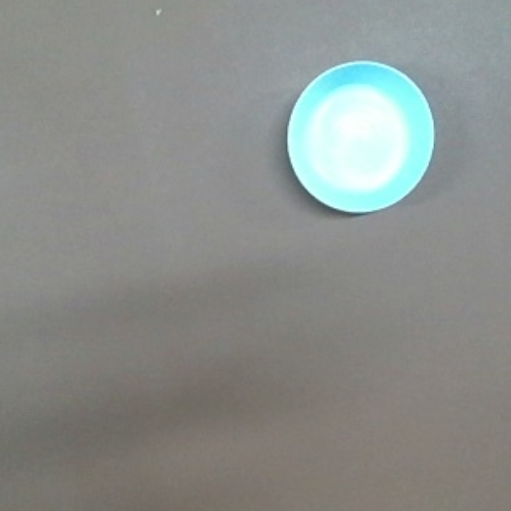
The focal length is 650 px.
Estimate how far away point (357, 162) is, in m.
0.57
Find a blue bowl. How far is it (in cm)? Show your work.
Position in the image: (360, 126)
Endpoints: (360, 63), (360, 212)
Size in the image = 212 − 63 = 149 px
True size ≈ 12.2 cm
Depth = focal length × true size ÷ size in the image = 650 × 12.2 ÷ 149 = 53.2 cm
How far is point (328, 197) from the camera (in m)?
0.56
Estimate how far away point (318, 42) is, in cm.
55.2
